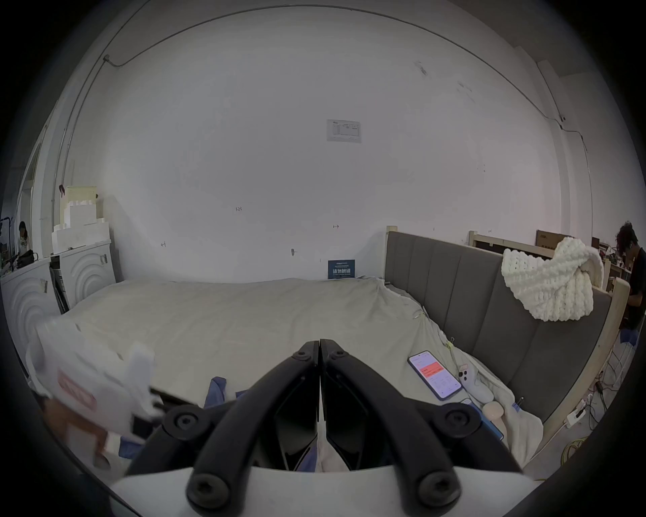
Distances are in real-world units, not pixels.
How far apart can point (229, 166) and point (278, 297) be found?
87.4cm

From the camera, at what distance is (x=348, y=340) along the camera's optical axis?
56.6 cm

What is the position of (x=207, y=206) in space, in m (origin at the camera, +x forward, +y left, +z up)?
(1.072, 0.760, 0.341)

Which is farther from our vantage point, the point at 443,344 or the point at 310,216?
the point at 310,216

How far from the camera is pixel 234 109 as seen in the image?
3.085ft

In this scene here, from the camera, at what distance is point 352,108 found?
1.024 metres

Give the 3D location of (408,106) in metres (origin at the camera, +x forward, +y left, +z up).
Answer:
(1.038, -0.642, 1.145)

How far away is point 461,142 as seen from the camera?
3.696 feet

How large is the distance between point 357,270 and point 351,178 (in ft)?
1.964

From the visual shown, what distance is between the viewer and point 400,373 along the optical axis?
41.0 centimetres

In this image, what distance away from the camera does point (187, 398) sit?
0.297 metres

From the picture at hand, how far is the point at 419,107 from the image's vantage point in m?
1.043

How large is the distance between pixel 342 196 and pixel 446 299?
0.852 m

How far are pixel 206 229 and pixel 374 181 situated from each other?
1.145 metres

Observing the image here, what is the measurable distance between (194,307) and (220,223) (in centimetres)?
58.9

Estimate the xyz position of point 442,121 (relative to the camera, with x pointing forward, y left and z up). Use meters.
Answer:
(1.076, -0.963, 1.115)

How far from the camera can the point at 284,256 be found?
1193 mm

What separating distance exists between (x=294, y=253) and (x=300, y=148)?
0.669 metres

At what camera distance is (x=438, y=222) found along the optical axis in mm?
1253

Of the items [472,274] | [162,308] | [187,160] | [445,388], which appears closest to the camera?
[445,388]

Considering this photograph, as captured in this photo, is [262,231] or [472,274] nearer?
[472,274]

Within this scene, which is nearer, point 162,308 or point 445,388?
point 445,388

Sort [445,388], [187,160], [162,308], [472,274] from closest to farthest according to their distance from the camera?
1. [445,388]
2. [472,274]
3. [162,308]
4. [187,160]
